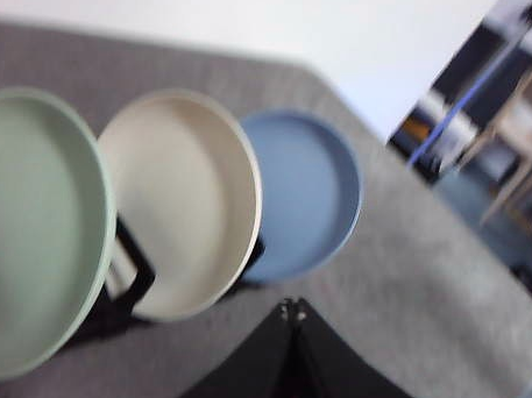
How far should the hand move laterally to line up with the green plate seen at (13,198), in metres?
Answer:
For the green plate seen at (13,198): 0.210 m left.
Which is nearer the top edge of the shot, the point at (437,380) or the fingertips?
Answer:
The fingertips are nearer the top of the shot than the point at (437,380).
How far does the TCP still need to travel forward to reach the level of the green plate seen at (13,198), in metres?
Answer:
0.262 m in the pointing direction.
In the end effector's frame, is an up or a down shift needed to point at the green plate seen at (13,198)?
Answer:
To aim directly at the green plate seen at (13,198), the end effector must shift, in its own frame, down.
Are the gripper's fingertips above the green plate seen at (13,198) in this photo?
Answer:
No.
